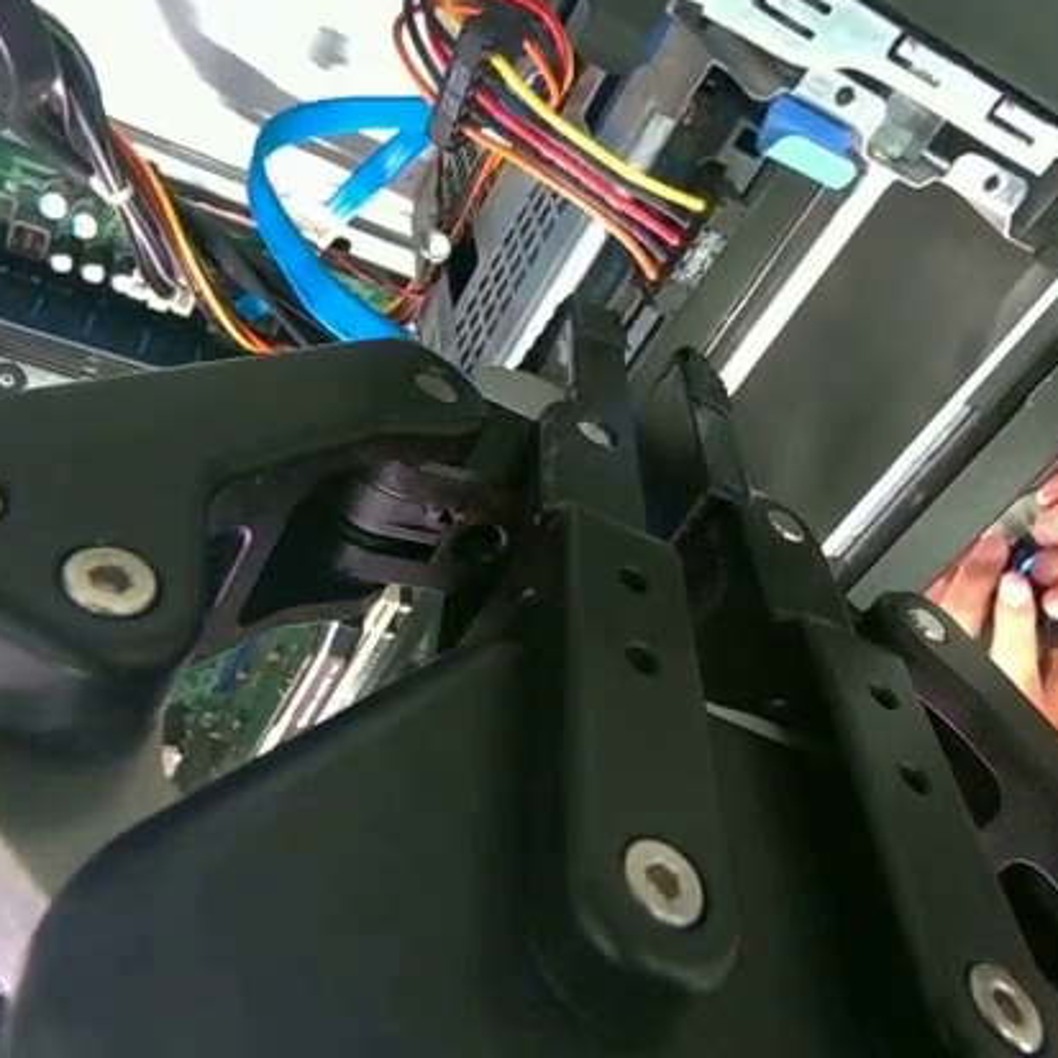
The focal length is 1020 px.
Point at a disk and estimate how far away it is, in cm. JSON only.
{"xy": [803, 137], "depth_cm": 16.8}
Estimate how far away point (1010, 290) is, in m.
0.212
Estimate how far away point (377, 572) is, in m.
0.119
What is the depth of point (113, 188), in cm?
24.2
